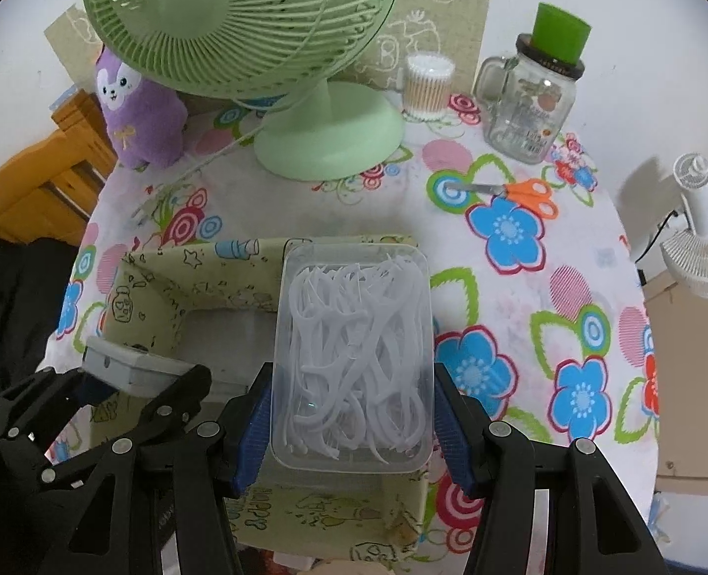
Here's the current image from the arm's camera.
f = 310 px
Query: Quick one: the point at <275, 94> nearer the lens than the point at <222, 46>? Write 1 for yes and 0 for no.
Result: 0
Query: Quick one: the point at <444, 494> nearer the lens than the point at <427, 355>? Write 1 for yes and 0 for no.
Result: 0
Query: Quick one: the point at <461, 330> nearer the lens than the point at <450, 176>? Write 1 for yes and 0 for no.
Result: 1
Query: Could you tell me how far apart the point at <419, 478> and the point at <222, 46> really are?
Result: ~9.6 inches
